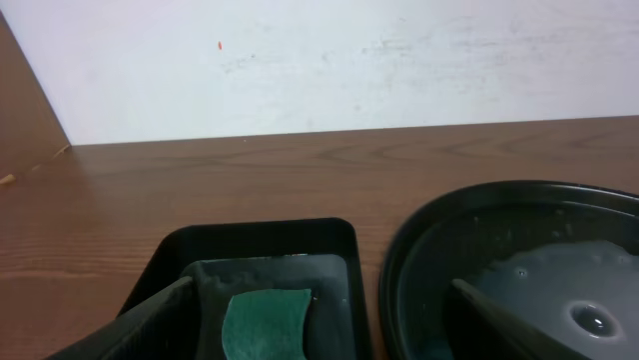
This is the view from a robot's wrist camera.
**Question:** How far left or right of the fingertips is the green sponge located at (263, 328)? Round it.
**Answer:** 4 cm to the left

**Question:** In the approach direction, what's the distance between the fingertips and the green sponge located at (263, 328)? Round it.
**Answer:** 9 cm

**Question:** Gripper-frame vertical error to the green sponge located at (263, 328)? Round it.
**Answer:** 13 cm down

